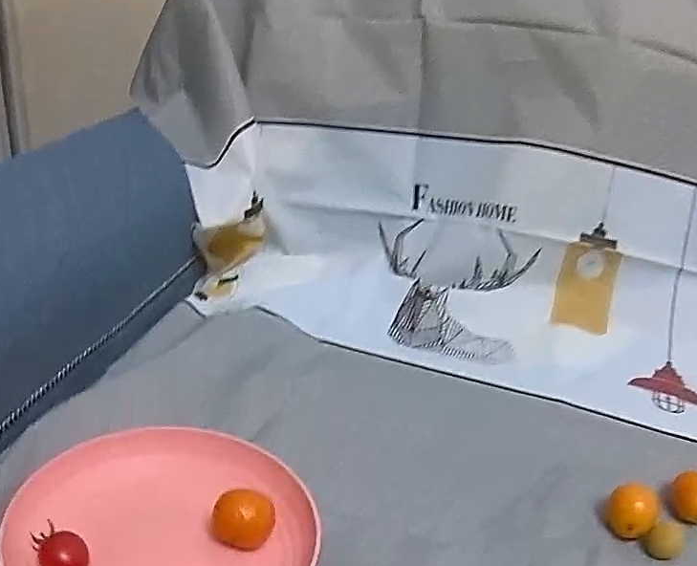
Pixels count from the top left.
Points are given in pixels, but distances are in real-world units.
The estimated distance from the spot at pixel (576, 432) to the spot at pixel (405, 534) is 20 centimetres.
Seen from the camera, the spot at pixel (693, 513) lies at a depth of 46 centimetres.
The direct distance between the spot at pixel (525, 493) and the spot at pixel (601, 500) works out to 6 centimetres.
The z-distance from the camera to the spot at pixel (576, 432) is 56 centimetres.
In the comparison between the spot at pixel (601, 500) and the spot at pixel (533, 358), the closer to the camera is the spot at pixel (601, 500).
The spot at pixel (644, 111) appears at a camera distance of 67 centimetres.
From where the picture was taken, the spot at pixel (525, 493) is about 49 centimetres away.
